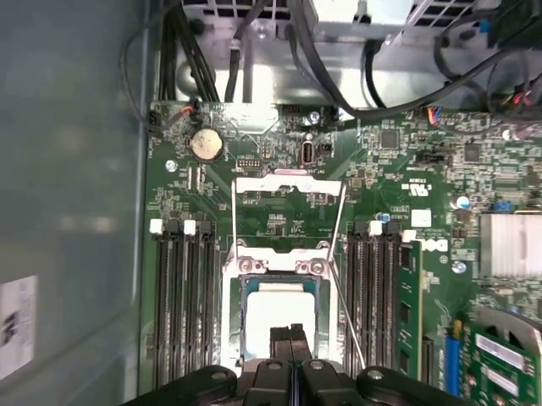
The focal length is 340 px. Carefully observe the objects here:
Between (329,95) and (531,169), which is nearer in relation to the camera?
(329,95)

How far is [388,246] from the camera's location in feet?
0.717

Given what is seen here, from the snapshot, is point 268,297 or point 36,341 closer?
point 36,341

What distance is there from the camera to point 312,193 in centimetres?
22.4

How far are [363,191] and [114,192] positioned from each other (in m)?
0.154

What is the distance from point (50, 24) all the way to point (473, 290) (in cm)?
27.1

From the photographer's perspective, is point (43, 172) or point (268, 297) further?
point (268, 297)

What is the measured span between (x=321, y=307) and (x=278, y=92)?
152mm

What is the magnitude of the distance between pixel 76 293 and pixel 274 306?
11.3 centimetres

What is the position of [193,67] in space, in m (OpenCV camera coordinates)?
(-0.053, -0.098, 0.235)

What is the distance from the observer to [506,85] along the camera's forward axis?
0.232 meters

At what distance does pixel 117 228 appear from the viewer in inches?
7.33

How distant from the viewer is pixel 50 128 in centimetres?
12.2

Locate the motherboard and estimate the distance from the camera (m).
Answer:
[381, 194], 0.226 m

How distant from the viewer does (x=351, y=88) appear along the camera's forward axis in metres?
0.243

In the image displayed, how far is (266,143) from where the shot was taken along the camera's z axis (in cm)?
22.5

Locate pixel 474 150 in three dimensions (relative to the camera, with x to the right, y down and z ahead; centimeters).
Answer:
(14.1, -3.8, 22.9)

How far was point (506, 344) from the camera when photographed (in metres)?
0.173
